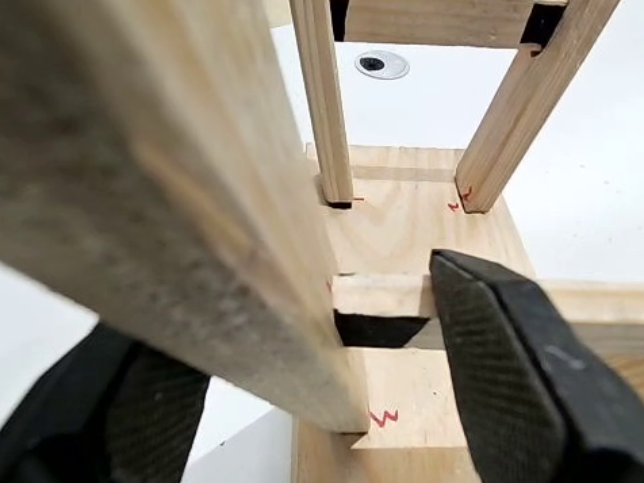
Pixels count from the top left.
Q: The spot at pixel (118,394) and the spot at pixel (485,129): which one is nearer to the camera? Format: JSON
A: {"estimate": "spot at pixel (118,394)"}
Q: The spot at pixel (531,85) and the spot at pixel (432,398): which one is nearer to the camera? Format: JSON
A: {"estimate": "spot at pixel (432,398)"}
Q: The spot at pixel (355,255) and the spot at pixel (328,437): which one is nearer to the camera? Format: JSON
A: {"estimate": "spot at pixel (328,437)"}
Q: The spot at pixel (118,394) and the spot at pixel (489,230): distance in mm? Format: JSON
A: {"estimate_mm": 239}
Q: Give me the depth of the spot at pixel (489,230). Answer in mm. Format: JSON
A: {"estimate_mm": 254}
